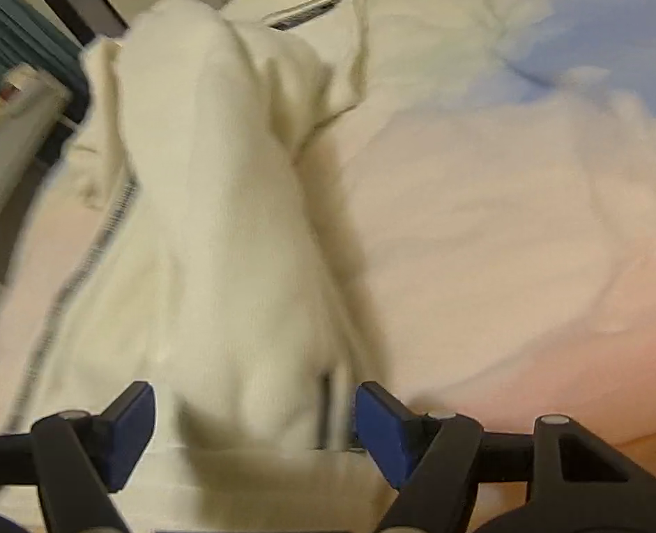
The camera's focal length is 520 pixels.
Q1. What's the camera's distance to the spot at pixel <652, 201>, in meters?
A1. It's roughly 0.160 meters from the lens.

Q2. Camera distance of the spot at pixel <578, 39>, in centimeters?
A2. It's roughly 22.9 centimeters from the lens.

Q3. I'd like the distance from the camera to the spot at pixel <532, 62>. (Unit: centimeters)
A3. I'd say 23.9 centimeters.

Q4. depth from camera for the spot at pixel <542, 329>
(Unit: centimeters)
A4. Maybe 16.7 centimeters.

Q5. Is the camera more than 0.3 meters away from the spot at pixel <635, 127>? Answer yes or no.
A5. no

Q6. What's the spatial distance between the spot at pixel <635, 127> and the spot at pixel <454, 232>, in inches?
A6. Roughly 3.6 inches.

